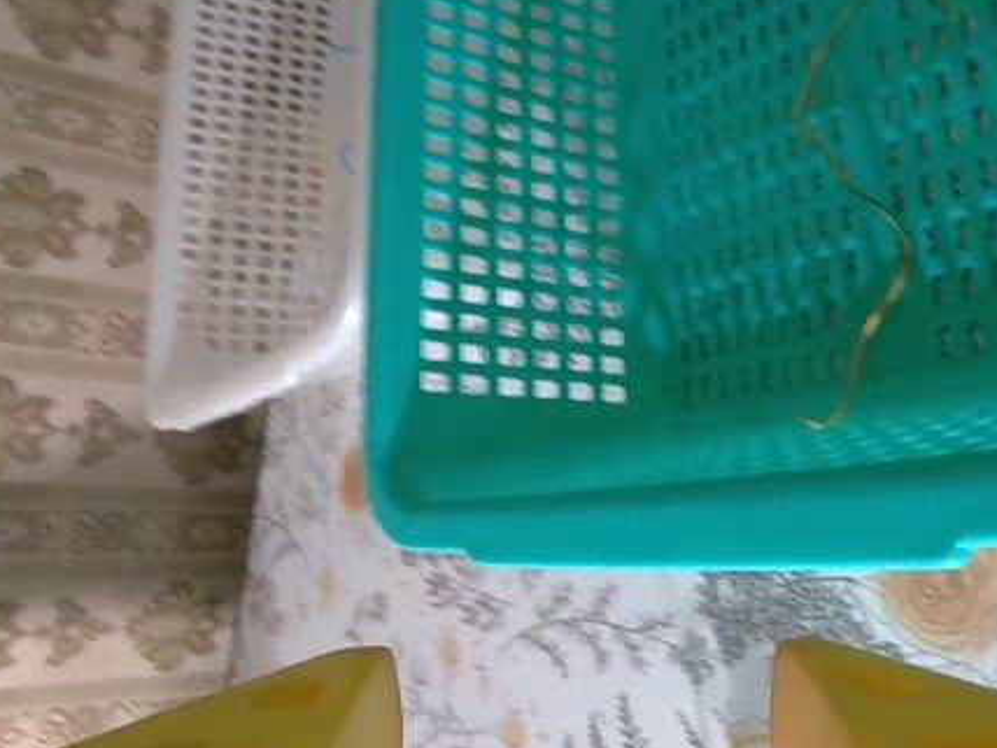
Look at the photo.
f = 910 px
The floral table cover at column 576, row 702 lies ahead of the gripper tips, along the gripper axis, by 19.5 cm.
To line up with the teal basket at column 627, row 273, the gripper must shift right.
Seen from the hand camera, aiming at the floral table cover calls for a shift down.
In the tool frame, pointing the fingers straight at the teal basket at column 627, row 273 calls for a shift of 2.1 cm right and 5.1 cm down.
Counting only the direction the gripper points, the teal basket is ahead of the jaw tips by 25.4 cm.
